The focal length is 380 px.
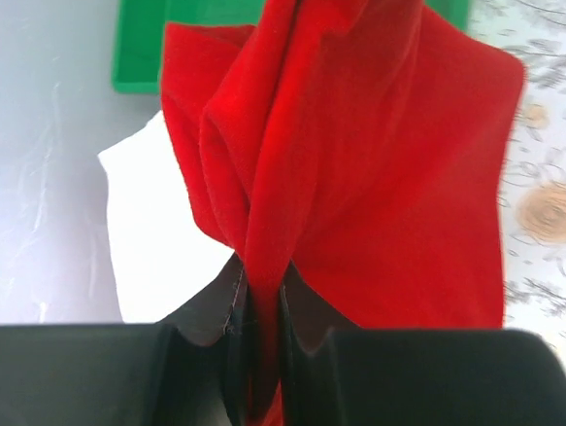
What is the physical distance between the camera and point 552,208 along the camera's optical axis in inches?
10.44

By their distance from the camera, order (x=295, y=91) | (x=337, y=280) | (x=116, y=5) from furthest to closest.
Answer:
(x=116, y=5)
(x=337, y=280)
(x=295, y=91)

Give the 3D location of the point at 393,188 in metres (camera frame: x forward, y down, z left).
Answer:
(0.162, -0.010, -0.046)

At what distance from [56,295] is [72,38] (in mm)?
287

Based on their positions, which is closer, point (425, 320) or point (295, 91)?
point (295, 91)

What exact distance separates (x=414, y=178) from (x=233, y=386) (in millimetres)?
124

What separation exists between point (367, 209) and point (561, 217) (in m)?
0.187

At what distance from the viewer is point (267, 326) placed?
0.361ft

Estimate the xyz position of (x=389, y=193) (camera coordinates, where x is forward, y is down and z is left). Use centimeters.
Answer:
(16.1, -0.8, -4.4)

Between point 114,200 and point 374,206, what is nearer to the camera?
point 374,206

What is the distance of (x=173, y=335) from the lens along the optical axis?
0.039 m

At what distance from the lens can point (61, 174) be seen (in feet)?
1.299

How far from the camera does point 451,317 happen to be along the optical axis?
0.179 metres

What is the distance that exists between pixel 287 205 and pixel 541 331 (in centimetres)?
25.0

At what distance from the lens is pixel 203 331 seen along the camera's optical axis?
71 millimetres

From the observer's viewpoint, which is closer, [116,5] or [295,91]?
[295,91]

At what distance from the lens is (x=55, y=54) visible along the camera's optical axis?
1.320 feet

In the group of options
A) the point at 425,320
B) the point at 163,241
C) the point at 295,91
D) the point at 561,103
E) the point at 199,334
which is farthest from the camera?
the point at 163,241

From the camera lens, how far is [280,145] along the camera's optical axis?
0.113 m

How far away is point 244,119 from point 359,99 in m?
0.053

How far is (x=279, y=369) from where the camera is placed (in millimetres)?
111

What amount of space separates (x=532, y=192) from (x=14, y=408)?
312 mm

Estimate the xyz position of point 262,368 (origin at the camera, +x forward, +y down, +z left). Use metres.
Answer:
(0.110, 0.045, 0.006)
